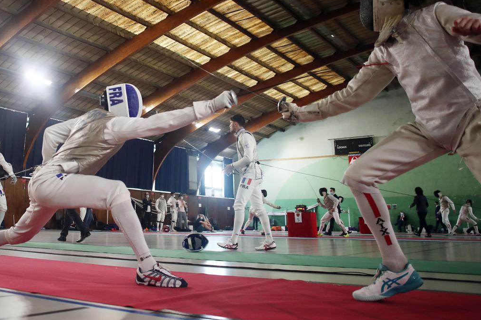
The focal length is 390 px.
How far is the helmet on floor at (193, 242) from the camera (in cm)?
494.1
